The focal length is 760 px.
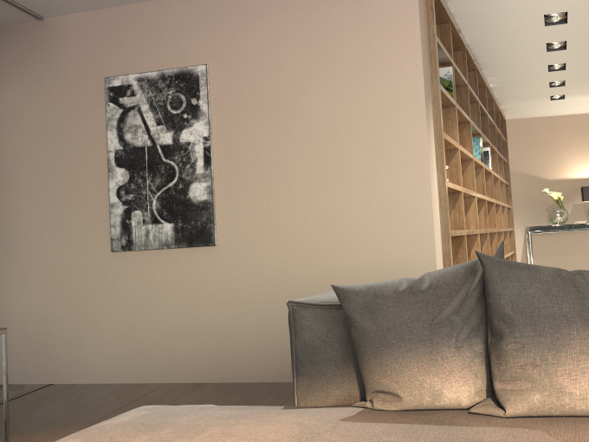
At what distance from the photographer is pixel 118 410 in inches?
168

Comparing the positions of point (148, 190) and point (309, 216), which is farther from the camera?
point (148, 190)

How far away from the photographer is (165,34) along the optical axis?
5044 millimetres

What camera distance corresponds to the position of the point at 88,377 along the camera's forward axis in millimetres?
5214

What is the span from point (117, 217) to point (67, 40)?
1.29m

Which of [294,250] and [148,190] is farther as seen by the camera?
[148,190]

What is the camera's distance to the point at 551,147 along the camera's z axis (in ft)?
36.5

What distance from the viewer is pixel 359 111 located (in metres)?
4.58

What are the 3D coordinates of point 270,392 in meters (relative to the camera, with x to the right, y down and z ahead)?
(-0.13, 0.98, 4.46)

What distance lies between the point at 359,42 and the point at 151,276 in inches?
79.5

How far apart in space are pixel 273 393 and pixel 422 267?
1.12 metres

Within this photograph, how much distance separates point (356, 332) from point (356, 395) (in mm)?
234

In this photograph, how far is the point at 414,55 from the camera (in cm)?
446

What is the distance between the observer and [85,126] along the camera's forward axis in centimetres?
525

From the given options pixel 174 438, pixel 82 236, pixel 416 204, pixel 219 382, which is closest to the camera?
pixel 174 438

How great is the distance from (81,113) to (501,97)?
5.79 metres

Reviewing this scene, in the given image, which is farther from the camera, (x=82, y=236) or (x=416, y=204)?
(x=82, y=236)

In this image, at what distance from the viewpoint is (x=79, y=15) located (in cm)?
527

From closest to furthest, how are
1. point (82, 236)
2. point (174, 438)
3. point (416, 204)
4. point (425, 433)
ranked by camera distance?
point (425, 433) < point (174, 438) < point (416, 204) < point (82, 236)

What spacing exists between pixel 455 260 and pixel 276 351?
162 cm

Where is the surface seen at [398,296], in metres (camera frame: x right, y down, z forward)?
(0.27, 0.19, 1.95)

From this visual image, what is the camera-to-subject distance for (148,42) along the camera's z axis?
508 centimetres

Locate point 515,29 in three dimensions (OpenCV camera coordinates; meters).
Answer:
(1.84, -1.59, 6.14)
